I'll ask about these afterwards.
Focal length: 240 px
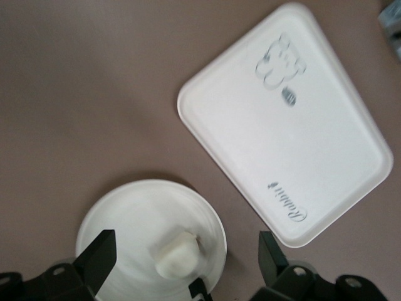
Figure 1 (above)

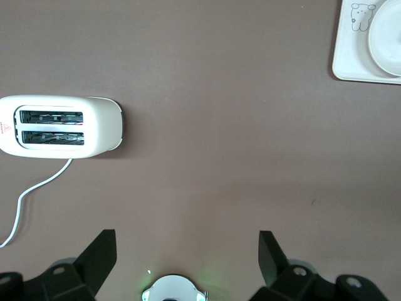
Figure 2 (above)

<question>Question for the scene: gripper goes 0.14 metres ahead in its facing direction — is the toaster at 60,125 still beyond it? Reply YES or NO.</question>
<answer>YES</answer>
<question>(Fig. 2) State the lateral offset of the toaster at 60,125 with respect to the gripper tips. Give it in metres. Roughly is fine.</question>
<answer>It comes to 0.28 metres left.</answer>
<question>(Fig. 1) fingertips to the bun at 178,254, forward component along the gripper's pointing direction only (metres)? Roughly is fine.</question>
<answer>Looks like 0.18 metres.</answer>
